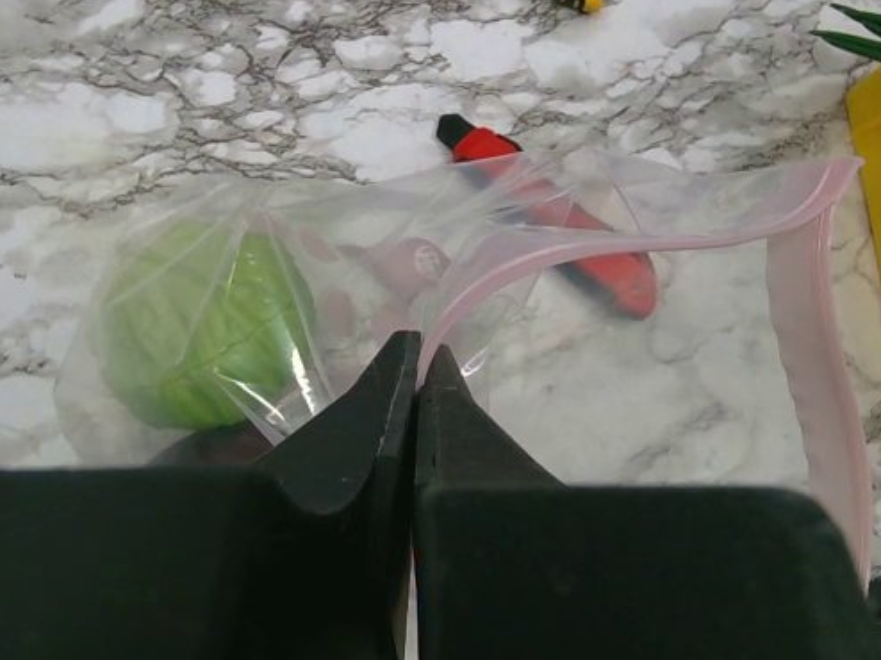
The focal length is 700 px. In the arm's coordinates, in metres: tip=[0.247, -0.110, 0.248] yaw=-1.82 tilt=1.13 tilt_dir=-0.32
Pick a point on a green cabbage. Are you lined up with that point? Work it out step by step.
Green cabbage: at (205, 316)
Going straight down, the gripper lands at: (368, 415)
Error right in the picture ≈ -0.072 m
Error up in the picture ≈ 0.036 m
Picture right, in the arm's axes = (cos(yaw), sin(yaw)) = (cos(-1.82), sin(-1.82)) = (-0.247, -0.969)
Picture up, in the arm's axes = (-sin(yaw), cos(yaw)) = (0.969, -0.247)
Move = error right × picture right + error up × picture up = -0.072 × (-0.247, -0.969) + 0.036 × (0.969, -0.247) = (0.053, 0.061) m
New position = tip + move = (0.247, -0.110) + (0.053, 0.061) = (0.300, -0.049) m
Distance to move = √(0.053² + 0.061²) = 0.081 m
Lined up (within 0.02 m)? 0.081 ≥ 0.02, so no
